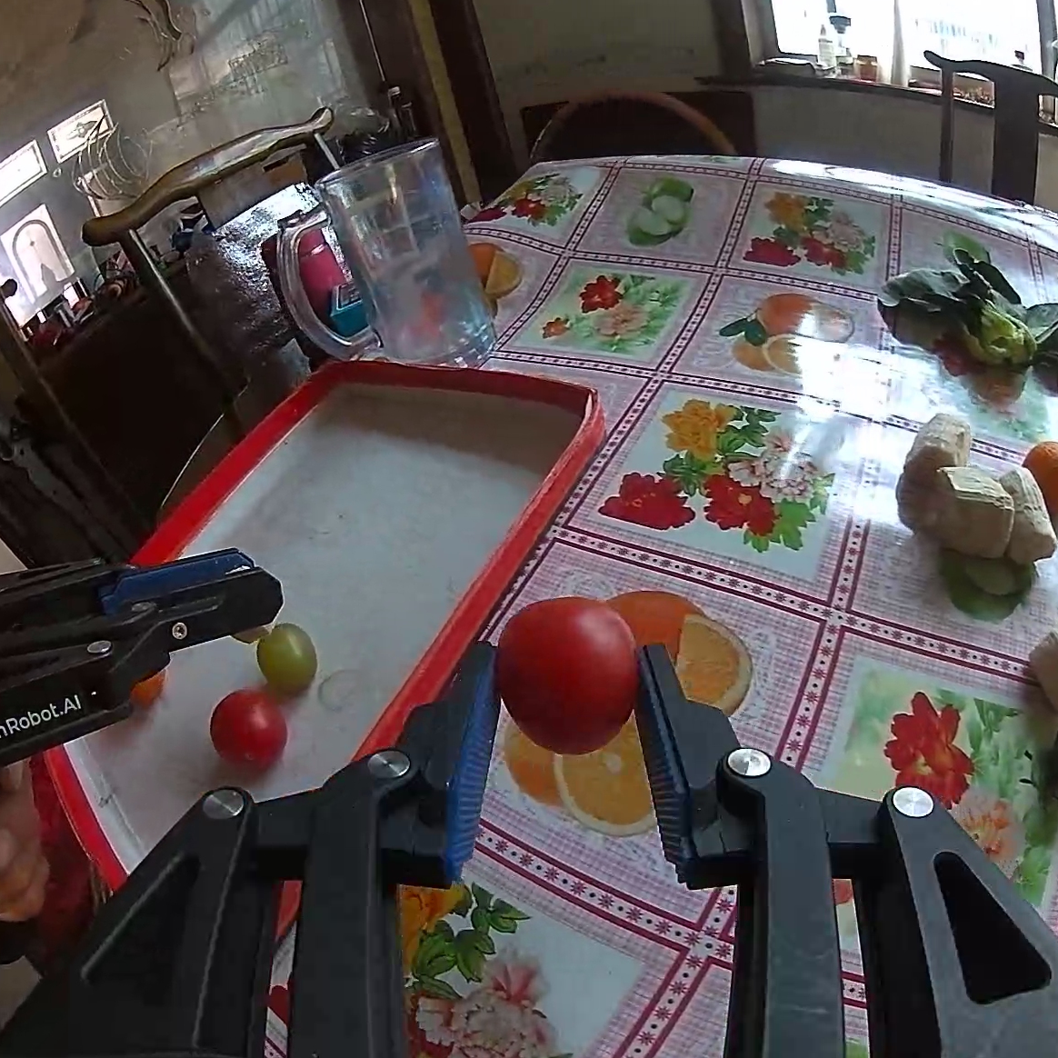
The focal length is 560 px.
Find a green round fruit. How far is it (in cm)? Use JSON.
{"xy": [287, 653], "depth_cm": 20.0}
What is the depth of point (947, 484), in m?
0.182
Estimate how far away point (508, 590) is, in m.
0.227
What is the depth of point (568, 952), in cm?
12.7
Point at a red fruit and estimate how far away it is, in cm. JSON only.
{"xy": [565, 653], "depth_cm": 10.8}
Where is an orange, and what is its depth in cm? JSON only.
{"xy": [605, 784], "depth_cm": 16.4}
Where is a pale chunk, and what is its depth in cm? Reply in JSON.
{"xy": [1035, 538], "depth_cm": 16.2}
